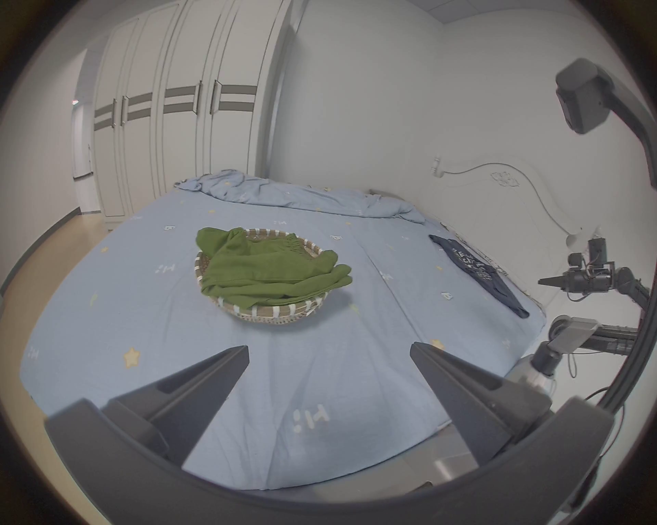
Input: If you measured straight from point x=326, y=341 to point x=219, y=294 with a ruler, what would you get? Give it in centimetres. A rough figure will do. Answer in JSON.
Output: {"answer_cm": 20}
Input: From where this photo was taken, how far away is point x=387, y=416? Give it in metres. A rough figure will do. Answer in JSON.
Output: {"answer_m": 0.21}
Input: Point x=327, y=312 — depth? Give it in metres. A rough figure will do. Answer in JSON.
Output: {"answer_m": 0.37}
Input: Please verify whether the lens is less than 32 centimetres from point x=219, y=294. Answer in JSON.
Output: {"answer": true}
